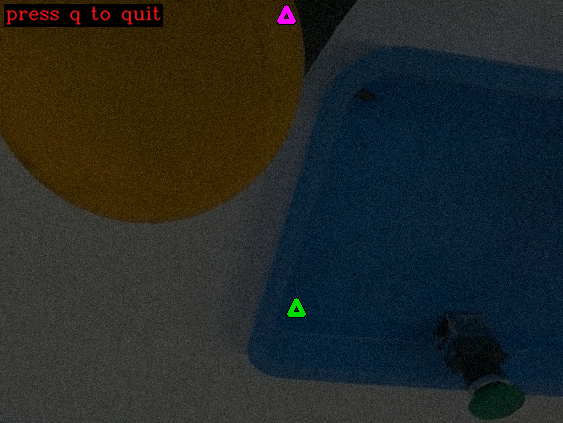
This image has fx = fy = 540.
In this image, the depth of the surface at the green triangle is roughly 414 mm.
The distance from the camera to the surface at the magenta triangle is 63 mm.
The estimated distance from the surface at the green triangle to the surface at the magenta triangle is 364 mm.
